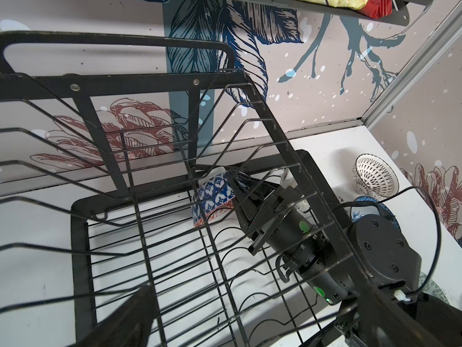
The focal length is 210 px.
Input: Sharing only one half of the picture, left or right, which half would mostly show the dish rack at (79, 224)?
Output: Left
Input: If the camera turned away from the dish rack at (79, 224) by mistake, from which edge of the view would the dish rack at (79, 224) leave, left or right?
Output: Left
